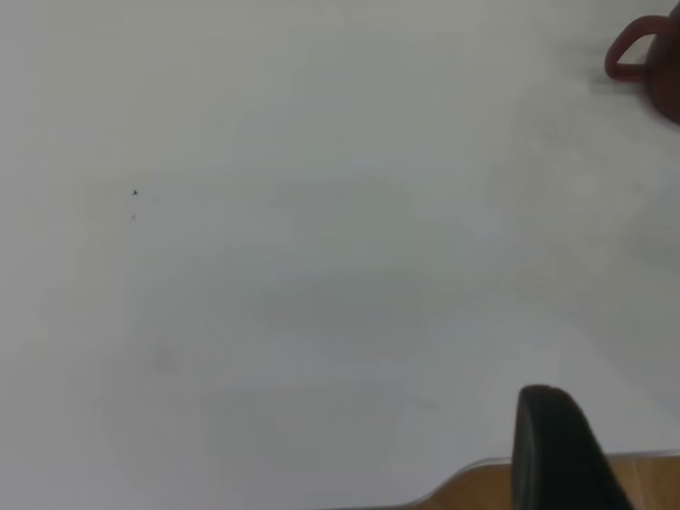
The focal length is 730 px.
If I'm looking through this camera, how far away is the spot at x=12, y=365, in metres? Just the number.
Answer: 0.498
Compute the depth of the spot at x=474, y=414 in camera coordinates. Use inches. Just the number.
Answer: 18.6
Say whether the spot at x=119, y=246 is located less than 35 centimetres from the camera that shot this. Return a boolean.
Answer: False
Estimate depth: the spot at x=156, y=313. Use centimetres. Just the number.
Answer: 51.1
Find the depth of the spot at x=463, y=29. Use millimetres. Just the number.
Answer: 619
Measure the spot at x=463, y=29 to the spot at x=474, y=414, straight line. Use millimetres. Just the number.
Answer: 329
